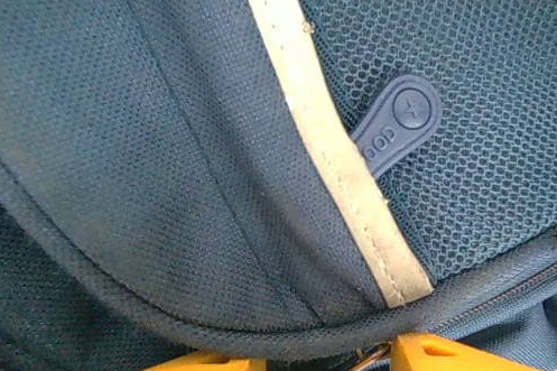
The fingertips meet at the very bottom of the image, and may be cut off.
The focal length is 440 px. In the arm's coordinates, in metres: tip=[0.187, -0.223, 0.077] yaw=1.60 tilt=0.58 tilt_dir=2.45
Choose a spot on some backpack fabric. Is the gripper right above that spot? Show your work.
Backpack fabric: pixel (157, 216)
Where the gripper would land: (318, 345)
Error right in the picture ≈ -0.033 m
Error up in the picture ≈ 0.031 m
Picture right, in the arm's axes = (cos(yaw), sin(yaw)) = (cos(1.60), sin(1.60)) = (-0.029, 1.000)
Picture up, in the arm's axes = (-sin(yaw), cos(yaw)) = (-1.000, -0.029)
Move = error right × picture right + error up × picture up = -0.033 × (-0.029, 1.000) + 0.031 × (-1.000, -0.029) = (-0.030, -0.034) m
Target = tip + move = (0.187, -0.223) + (-0.030, -0.034) = (0.157, -0.257) m
Length of the move = √((-0.030)² + (-0.034)²) = 0.045 m
Lined up (within 0.02 m)? 0.045 ≥ 0.02, so no
